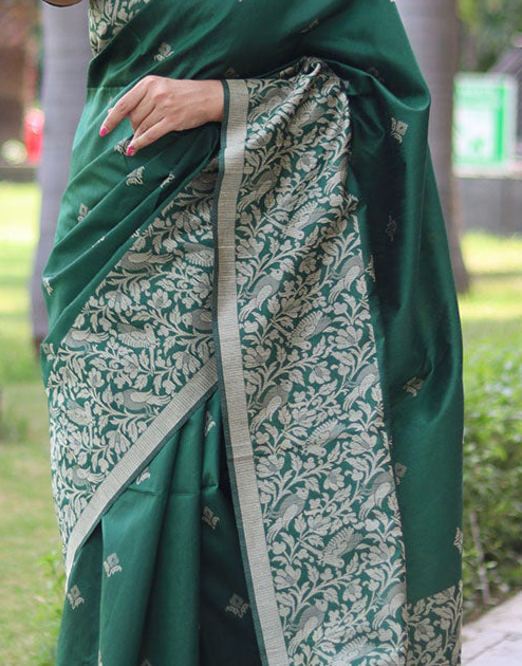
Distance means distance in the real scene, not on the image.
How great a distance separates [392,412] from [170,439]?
0.35m

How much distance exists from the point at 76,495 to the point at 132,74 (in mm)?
668

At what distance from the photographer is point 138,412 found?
3056 mm

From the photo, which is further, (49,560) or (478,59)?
(478,59)

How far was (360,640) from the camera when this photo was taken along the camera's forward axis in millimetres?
2961

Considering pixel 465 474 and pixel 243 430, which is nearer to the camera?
pixel 243 430

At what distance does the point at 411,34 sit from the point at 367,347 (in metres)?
8.01

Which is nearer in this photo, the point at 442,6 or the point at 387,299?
the point at 387,299

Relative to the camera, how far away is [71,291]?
3098 millimetres

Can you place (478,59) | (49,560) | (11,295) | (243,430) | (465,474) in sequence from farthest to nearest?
(478,59), (11,295), (465,474), (49,560), (243,430)

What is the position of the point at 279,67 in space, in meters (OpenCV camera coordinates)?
(0.03, -0.41, 3.06)

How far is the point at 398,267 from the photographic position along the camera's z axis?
3.07 m

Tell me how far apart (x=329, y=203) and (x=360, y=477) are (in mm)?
421

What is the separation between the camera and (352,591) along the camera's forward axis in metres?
2.98

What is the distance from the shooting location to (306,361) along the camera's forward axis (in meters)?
3.04

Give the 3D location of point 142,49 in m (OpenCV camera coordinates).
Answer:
(-0.18, -0.44, 3.04)

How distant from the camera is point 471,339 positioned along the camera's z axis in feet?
28.8

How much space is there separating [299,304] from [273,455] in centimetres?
24

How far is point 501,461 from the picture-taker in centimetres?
596

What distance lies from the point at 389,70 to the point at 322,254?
0.30 metres

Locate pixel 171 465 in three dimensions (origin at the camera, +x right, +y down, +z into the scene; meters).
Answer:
(-0.14, 0.20, 3.03)

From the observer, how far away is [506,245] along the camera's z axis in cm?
1722

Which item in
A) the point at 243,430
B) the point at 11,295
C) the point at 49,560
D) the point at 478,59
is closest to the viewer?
the point at 243,430
